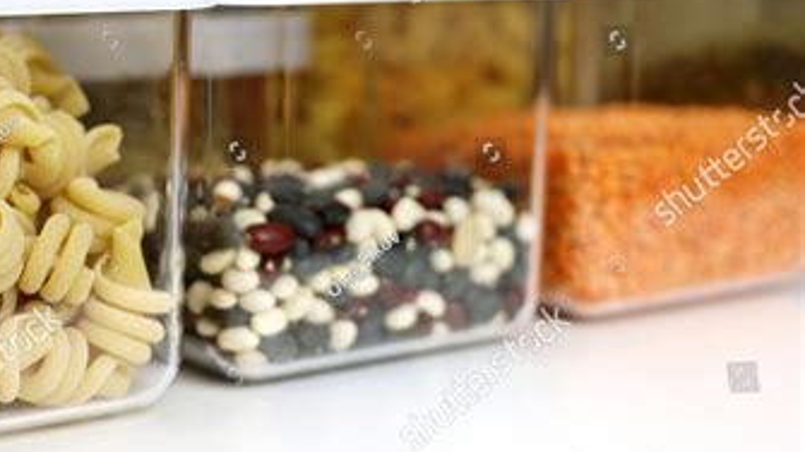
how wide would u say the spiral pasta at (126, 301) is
1.9 cm

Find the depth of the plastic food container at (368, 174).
65.5 cm

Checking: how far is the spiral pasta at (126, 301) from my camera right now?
59.9 cm

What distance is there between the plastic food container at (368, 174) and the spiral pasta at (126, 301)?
8.7 cm

